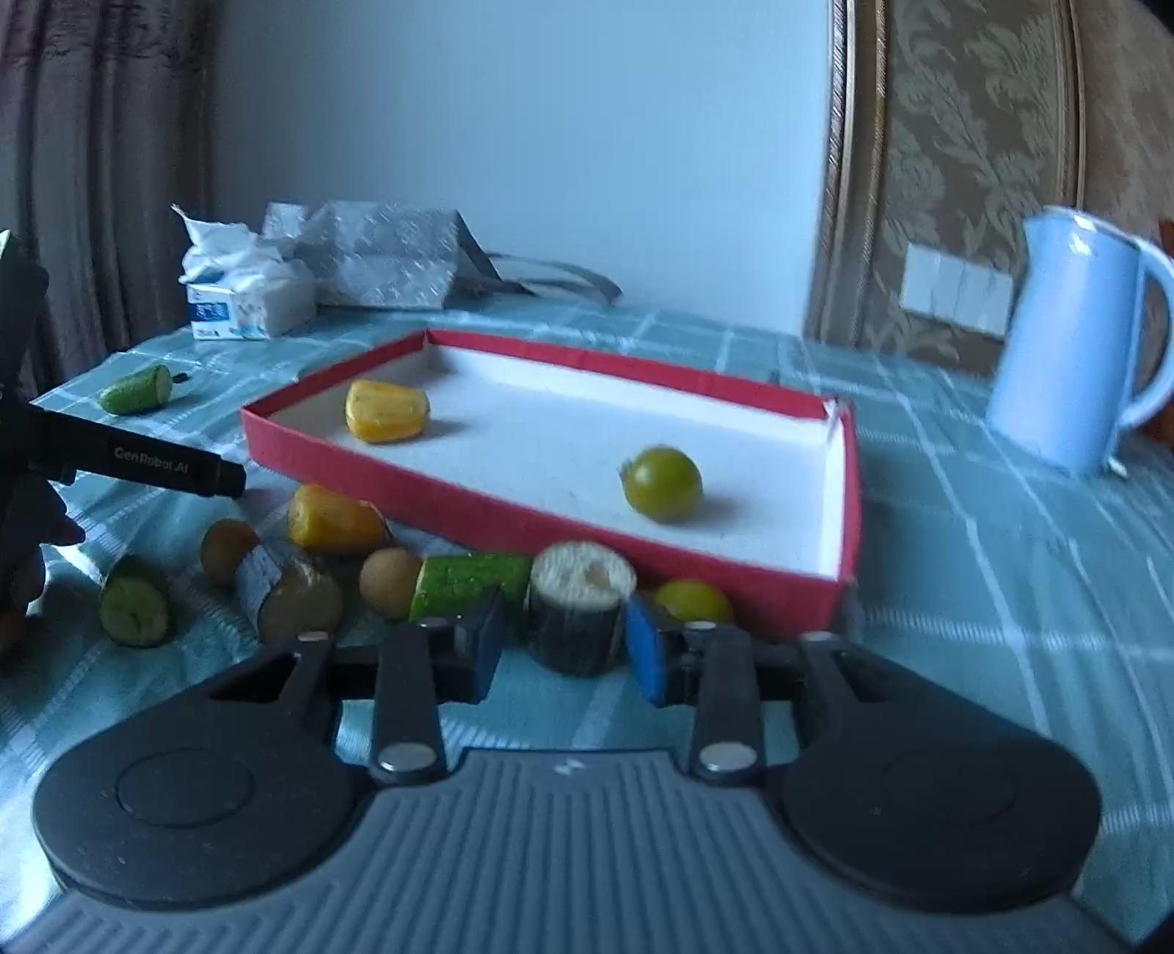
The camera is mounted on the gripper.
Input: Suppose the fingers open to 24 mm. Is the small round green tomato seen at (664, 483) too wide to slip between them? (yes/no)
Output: yes
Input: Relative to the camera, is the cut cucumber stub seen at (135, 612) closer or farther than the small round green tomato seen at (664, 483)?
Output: closer
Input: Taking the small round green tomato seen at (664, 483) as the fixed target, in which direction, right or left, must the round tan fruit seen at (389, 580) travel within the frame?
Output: right
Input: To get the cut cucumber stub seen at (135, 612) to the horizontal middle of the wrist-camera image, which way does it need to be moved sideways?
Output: right
